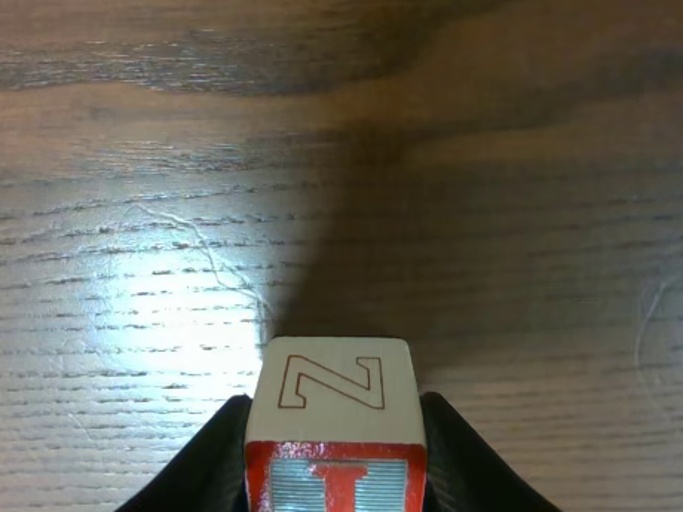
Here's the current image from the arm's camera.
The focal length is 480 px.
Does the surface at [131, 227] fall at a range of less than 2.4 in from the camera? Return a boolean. False
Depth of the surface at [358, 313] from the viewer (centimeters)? 10.0 cm
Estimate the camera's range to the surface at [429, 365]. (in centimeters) 10.5 cm
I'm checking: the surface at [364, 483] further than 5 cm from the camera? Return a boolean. True
